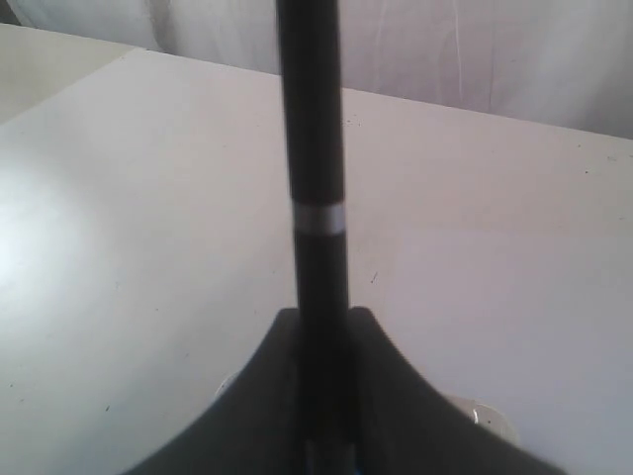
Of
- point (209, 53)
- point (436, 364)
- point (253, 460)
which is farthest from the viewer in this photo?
point (209, 53)

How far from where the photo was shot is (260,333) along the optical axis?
1.498ft

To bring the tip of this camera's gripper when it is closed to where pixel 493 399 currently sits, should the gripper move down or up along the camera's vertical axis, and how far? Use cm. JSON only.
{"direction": "down", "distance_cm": 10.3}

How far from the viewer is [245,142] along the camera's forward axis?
0.712m

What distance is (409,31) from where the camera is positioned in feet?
2.418

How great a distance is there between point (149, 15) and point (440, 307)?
1063 millimetres

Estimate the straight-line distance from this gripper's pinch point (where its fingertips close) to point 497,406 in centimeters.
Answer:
29.6

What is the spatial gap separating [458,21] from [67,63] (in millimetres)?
901

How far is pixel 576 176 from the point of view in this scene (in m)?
0.512

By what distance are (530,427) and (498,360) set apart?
0.054 m

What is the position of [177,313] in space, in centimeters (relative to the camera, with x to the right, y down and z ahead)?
(-14.1, 9.9, 49.9)

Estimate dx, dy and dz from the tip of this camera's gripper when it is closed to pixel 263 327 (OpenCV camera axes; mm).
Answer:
(-51, 71, 342)

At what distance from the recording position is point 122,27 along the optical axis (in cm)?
129.9

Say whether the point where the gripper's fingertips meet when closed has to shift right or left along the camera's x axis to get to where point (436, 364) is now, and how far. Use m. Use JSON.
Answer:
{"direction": "right", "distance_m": 0.096}

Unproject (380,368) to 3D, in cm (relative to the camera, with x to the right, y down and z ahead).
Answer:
(1.2, 2.7, 8.8)

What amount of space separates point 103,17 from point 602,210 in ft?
4.346

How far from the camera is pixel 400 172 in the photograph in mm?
580

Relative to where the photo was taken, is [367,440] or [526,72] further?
[526,72]

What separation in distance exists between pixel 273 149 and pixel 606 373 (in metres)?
0.468

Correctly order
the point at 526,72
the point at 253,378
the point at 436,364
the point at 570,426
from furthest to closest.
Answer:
the point at 526,72 > the point at 436,364 > the point at 570,426 > the point at 253,378

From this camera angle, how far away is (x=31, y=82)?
1.105 m

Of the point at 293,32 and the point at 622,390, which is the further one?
the point at 622,390

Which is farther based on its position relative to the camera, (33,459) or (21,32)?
(21,32)

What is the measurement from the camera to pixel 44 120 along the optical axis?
0.930 metres

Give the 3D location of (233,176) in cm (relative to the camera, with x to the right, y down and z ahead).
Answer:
(-11.0, -5.3, 65.4)

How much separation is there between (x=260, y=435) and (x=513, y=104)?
0.706 meters

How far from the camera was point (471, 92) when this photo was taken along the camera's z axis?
72.6cm
